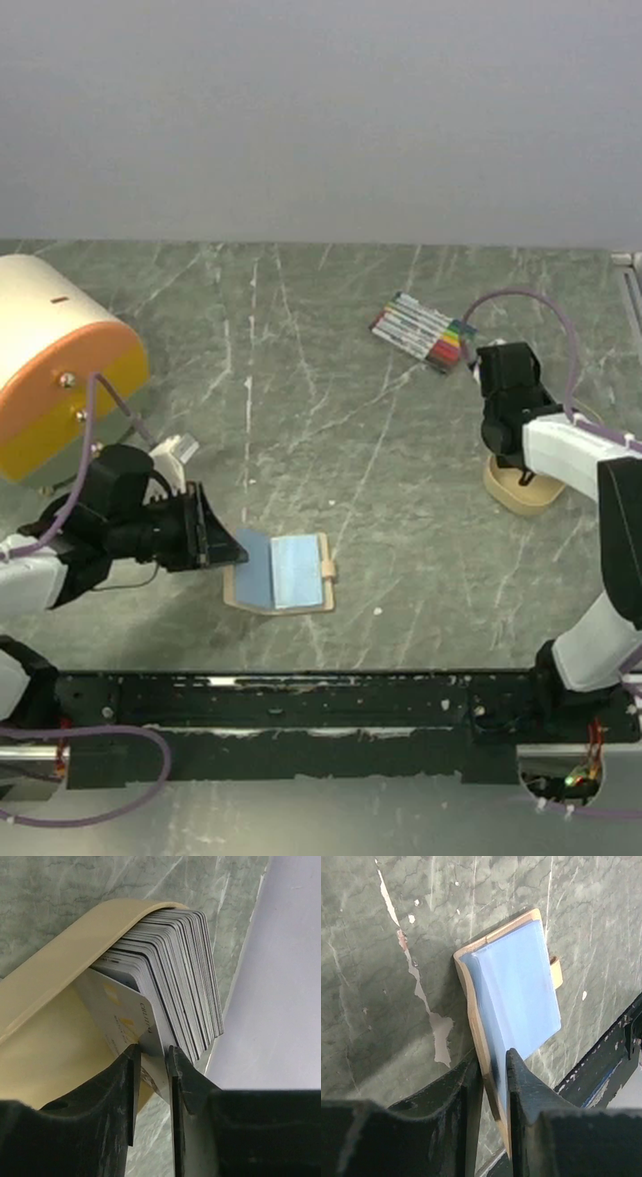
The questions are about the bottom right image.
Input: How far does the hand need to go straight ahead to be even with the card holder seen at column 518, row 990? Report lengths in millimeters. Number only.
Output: 59
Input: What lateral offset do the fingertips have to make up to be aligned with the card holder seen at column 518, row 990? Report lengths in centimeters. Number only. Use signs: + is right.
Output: 1.4
